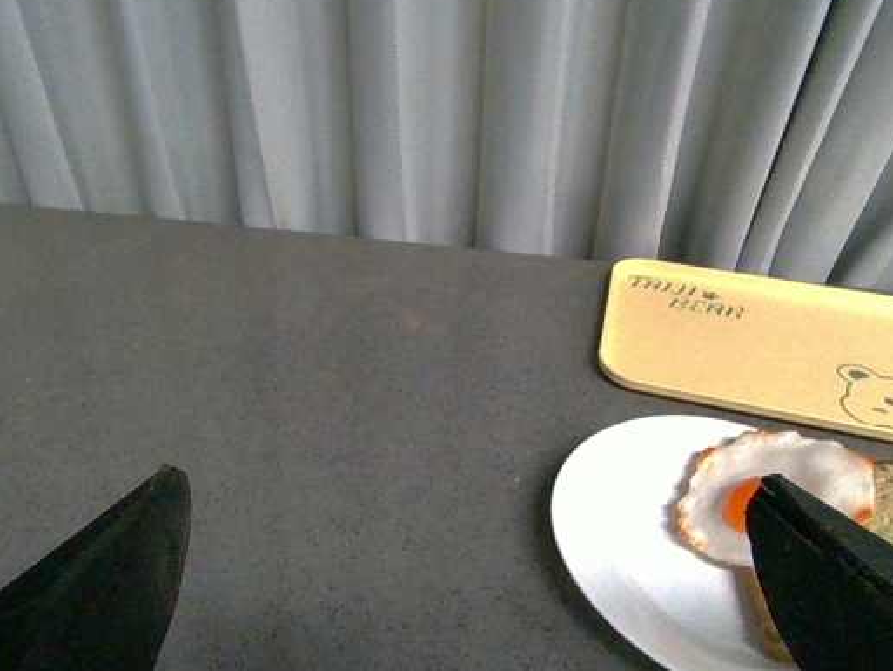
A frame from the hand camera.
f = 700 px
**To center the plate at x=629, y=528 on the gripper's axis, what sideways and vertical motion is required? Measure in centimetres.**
right: 12.5cm, down: 22.5cm

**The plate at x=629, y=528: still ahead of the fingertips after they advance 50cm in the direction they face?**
nope

